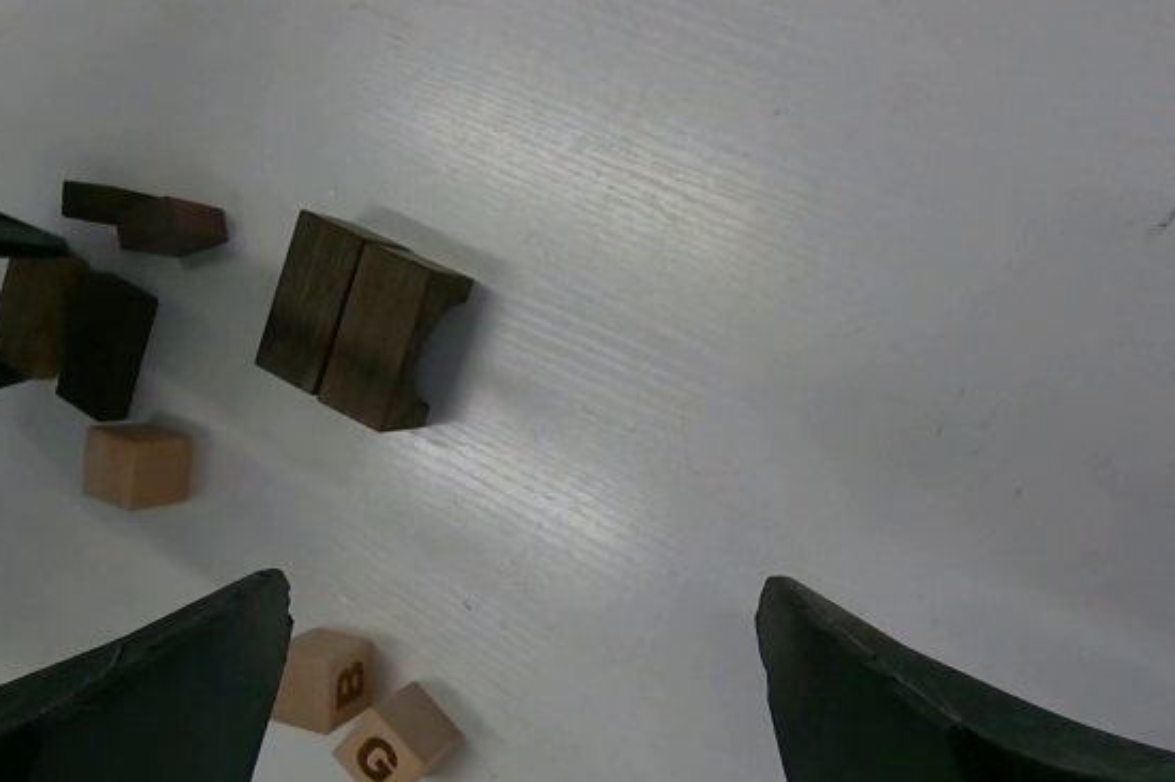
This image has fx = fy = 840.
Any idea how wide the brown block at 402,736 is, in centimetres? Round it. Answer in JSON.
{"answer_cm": 4}
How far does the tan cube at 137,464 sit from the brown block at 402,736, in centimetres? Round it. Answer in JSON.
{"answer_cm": 16}
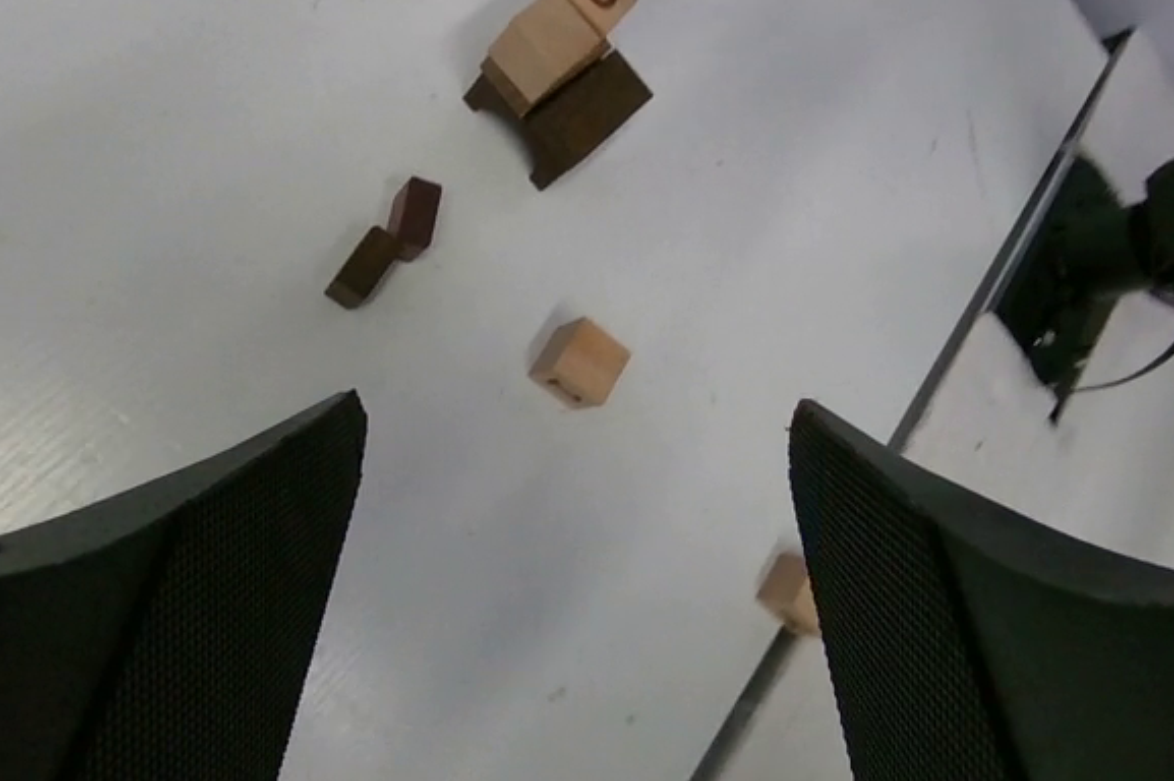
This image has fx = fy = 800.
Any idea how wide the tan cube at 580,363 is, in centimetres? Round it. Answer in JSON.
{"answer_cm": 4}
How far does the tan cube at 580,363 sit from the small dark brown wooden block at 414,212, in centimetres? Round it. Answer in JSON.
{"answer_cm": 10}
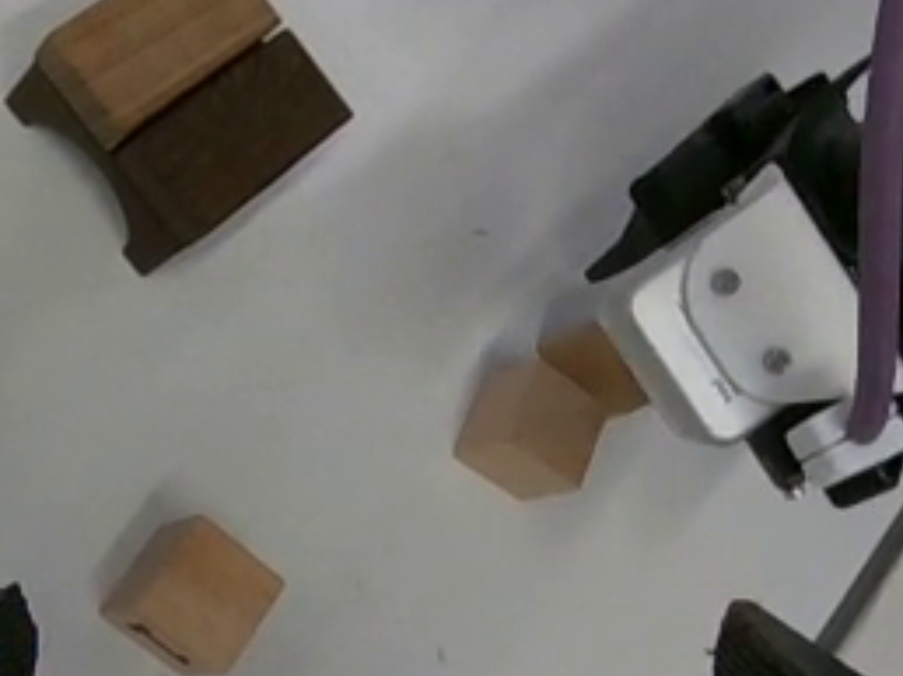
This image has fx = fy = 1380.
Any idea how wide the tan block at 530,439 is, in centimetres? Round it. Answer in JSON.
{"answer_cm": 4}
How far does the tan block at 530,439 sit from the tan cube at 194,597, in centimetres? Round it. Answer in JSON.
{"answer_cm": 12}
